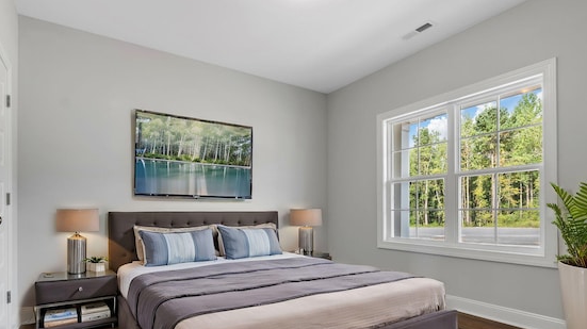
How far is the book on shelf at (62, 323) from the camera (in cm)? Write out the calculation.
Opposite edges: (43, 324), (77, 320)
Actual span: about 29.1 cm
Span in the image = sqrt((77 - 43)^2 + (324 - 320)^2) = 34 px
Focal length: about 330 px
Depth = focal length * actual span / span in the image = 330 * 29.1 / 34 = 282.4 cm
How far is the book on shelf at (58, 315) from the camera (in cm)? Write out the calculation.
Opposite edges: (43, 315), (77, 313)
Actual span: about 28.7 cm
Span in the image = sqrt((77 - 43)^2 + (315 - 313)^2) = 34 px
Depth = focal length * actual span / span in the image = 330 * 28.7 / 34 = 278.6 cm
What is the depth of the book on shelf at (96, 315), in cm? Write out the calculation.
Opposite edges: (81, 317), (110, 311)
Actual span: about 27.1 cm
Span in the image = sqrt((110 - 81)^2 + (317 - 311)^2) = 30 px
Depth = focal length * actual span / span in the image = 330 * 27.1 / 30 = 298.1 cm
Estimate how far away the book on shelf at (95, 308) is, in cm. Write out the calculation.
Opposite edges: (81, 308), (110, 310)
Actual span: about 26.7 cm
Span in the image = sqrt((110 - 81)^2 + (310 - 308)^2) = 29 px
Depth = focal length * actual span / span in the image = 330 * 26.7 / 29 = 303.8 cm
